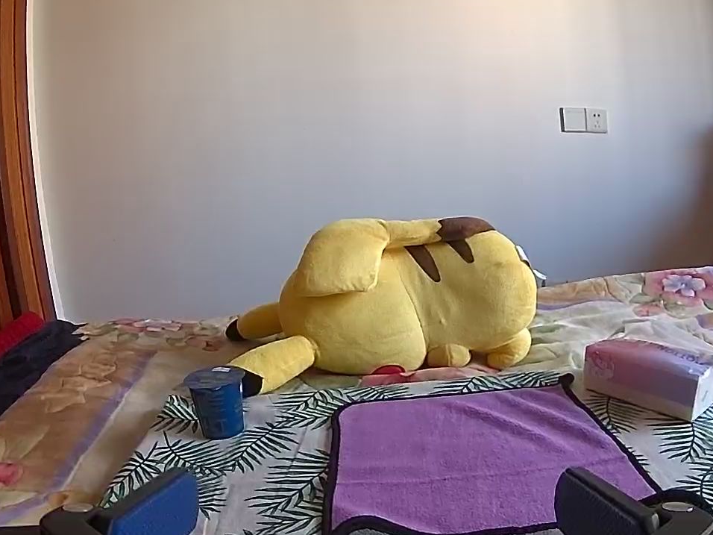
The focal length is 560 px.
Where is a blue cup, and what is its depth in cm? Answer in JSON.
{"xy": [215, 387], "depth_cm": 55.8}
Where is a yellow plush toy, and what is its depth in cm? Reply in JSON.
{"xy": [377, 293], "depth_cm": 75.8}
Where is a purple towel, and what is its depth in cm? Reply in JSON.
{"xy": [439, 488], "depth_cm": 46.1}
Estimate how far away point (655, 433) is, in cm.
51.7
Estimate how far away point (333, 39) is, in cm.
155.7
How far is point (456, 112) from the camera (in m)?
1.642
